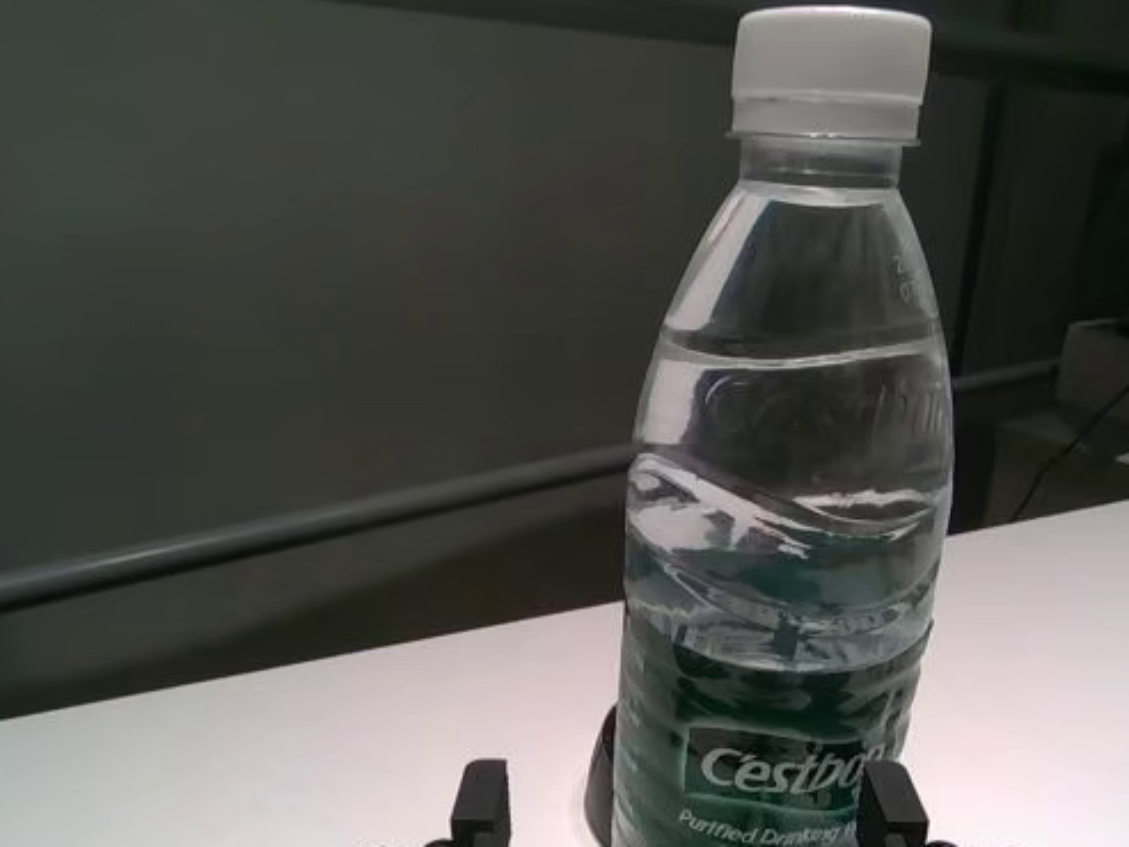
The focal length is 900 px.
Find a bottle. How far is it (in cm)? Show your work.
Position in the image: (791, 475)
Edge pixels: (631, 473), (948, 494)
Size in pixels = sqrt((948 - 631)**2 + (494 - 473)**2) = 318 px
Actual size ~ 5.7 cm
Distance from the camera = focal length * actual size / size in pixels = 900 * 5.7 / 318 = 16.1 cm
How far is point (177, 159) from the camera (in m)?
0.662
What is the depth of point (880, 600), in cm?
15.7
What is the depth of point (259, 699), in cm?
35.3
